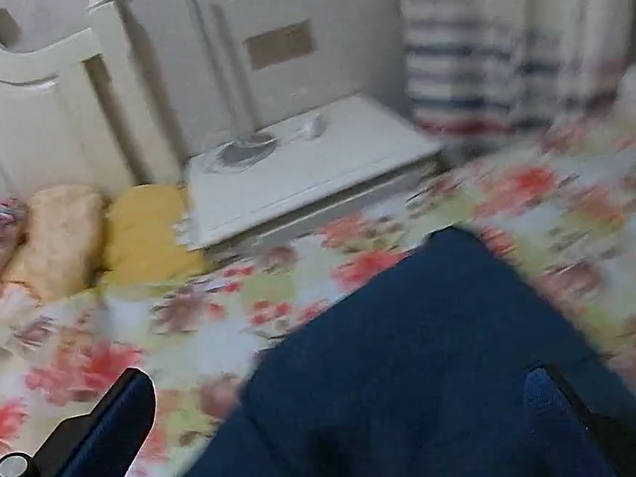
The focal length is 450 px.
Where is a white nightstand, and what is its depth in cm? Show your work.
Position in the image: (343, 155)
Edge pixels: (189, 220), (414, 129)
Apparent span = √((414 - 189)² + (220 - 129)²) = 243 px
Real span ≈ 52.6 cm
Depth = focal length × real span / apparent span = 450 × 52.6 / 243 = 97.4 cm
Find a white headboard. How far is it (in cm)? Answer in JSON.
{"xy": [85, 107], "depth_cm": 91.8}
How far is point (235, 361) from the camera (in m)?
0.372
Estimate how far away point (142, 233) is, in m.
0.892
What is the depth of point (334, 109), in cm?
114.1
